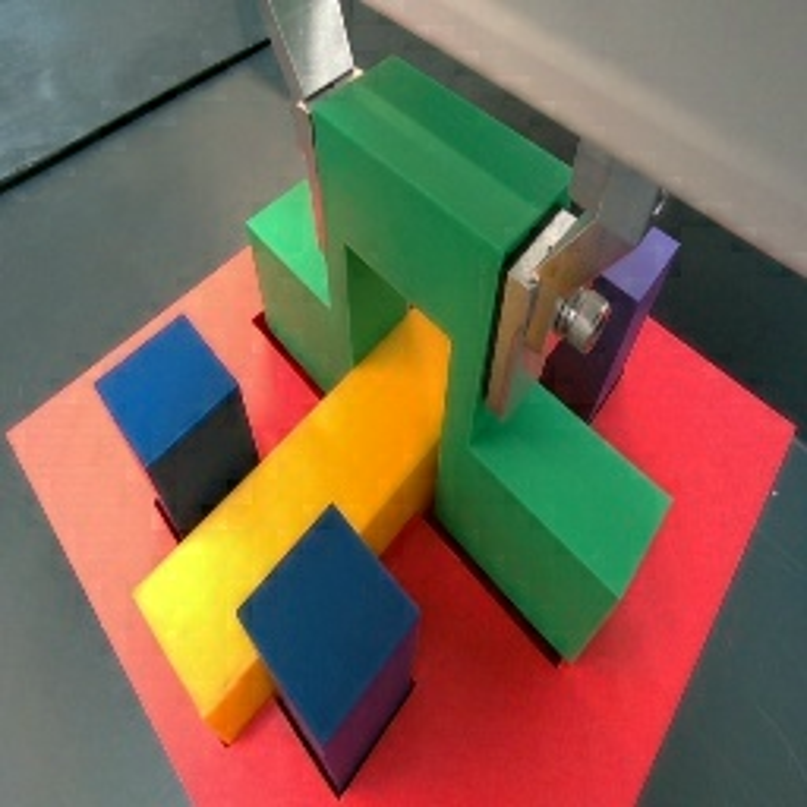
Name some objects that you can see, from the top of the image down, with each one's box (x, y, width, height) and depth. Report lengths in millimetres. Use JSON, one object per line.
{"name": "purple block", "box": [542, 230, 136, 192], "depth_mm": 159}
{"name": "red board", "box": [9, 252, 782, 555], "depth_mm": 152}
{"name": "yellow block", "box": [136, 312, 315, 432], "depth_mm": 164}
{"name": "blue block", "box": [95, 315, 163, 218], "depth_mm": 138}
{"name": "blue block", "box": [240, 508, 179, 283], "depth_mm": 110}

